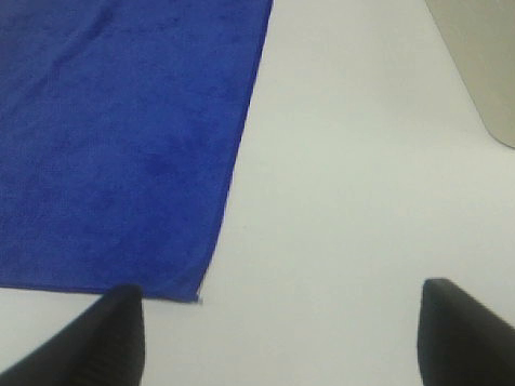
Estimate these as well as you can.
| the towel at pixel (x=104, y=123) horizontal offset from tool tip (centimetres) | 14.7 left |
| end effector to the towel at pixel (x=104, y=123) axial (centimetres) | 37.3 |
